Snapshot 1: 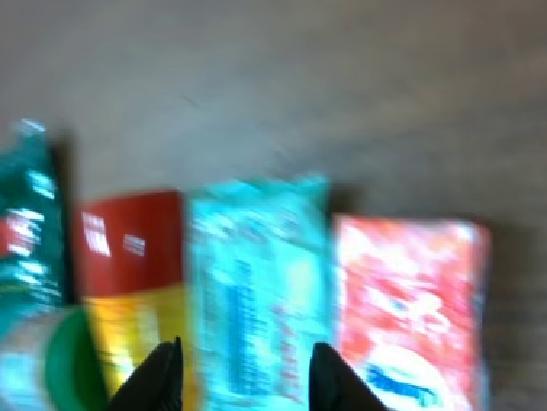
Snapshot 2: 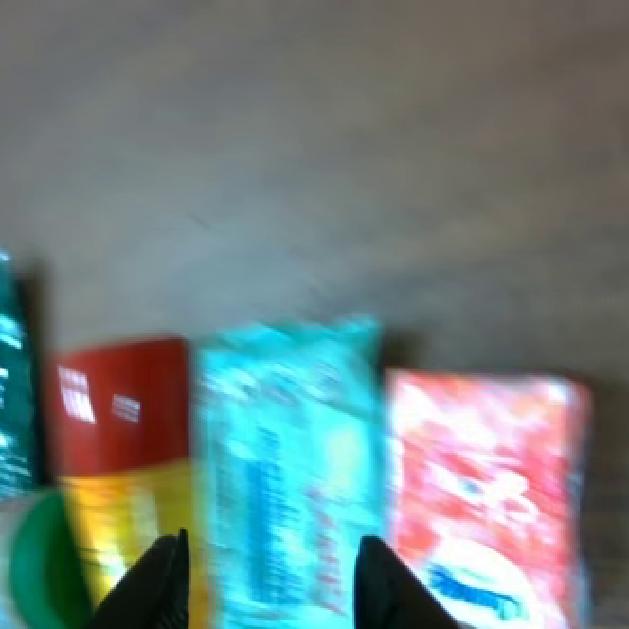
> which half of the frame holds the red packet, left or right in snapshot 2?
right
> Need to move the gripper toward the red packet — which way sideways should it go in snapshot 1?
right
